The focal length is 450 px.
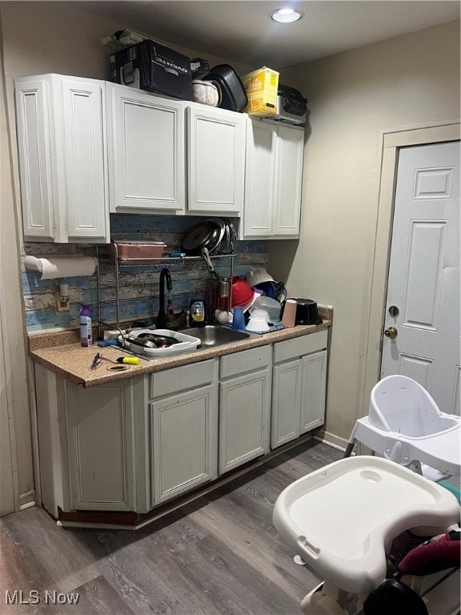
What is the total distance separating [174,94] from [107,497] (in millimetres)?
2120

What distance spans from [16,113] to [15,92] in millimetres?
92

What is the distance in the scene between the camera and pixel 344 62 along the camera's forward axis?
114 inches

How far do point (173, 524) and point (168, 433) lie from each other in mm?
499

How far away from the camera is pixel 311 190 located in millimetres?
3209

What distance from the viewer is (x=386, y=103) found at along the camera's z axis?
274cm

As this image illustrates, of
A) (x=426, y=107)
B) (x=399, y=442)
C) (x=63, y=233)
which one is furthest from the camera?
(x=426, y=107)

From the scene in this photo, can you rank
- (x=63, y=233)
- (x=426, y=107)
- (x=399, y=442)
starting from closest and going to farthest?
(x=399, y=442)
(x=63, y=233)
(x=426, y=107)

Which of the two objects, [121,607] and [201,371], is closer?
[121,607]

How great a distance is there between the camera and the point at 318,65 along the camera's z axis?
9.99ft

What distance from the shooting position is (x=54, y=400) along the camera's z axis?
2.25 metres

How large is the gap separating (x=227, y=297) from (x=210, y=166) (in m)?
0.87

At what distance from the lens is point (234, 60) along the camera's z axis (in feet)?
9.95

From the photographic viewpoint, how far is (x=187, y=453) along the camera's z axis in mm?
2465

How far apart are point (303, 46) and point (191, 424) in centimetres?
237

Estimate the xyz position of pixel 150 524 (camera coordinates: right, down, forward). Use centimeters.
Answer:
(-42, 114, 240)

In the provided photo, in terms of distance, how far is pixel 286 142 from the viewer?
307 cm

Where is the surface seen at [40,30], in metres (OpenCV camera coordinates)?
(-0.93, -1.35, 2.21)

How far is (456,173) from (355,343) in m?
1.21

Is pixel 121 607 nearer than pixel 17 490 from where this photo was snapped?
Yes

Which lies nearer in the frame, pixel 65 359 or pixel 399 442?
pixel 399 442

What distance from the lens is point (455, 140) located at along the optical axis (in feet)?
8.13

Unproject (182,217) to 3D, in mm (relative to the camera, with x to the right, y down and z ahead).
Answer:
(-314, -583, 2945)
